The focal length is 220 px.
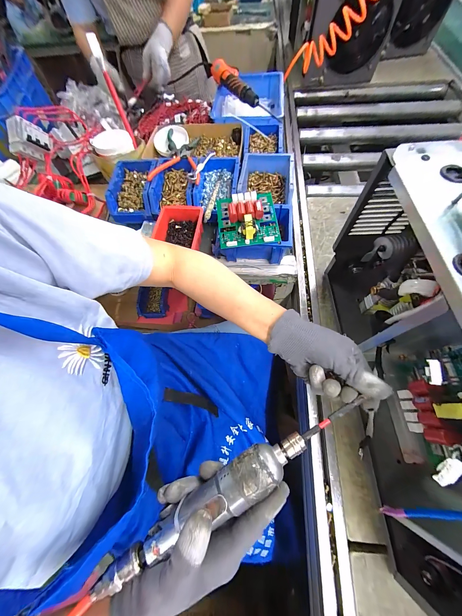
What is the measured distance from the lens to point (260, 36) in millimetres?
1087

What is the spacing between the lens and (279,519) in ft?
1.377

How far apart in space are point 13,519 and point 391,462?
1.454ft

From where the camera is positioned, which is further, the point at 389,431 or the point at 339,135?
the point at 339,135

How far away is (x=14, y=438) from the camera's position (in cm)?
14.7

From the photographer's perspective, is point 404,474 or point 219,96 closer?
point 404,474

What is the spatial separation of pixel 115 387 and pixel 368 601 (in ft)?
1.405

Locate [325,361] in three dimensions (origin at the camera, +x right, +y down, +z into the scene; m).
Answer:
(0.111, 0.063, 0.255)

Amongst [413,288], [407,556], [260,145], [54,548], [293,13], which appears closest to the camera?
[54,548]

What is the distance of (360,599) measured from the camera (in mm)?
285

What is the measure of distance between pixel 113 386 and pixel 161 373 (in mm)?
185

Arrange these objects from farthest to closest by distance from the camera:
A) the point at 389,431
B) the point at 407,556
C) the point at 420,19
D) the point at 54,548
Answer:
the point at 420,19 → the point at 389,431 → the point at 407,556 → the point at 54,548

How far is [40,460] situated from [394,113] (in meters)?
1.294

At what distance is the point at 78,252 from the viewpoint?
0.684ft

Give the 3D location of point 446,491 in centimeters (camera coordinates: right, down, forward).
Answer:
(30.2, 25.7, 30.4)

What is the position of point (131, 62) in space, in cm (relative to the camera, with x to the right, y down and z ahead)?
(-35.6, -87.4, 77.4)

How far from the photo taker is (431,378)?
19.6 centimetres

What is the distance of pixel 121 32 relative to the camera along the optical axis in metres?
0.726

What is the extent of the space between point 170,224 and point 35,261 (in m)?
0.382

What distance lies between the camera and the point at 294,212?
53.2cm

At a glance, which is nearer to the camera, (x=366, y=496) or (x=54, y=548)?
(x=54, y=548)

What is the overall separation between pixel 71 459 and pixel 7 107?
1034mm

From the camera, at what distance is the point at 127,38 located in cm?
73.8
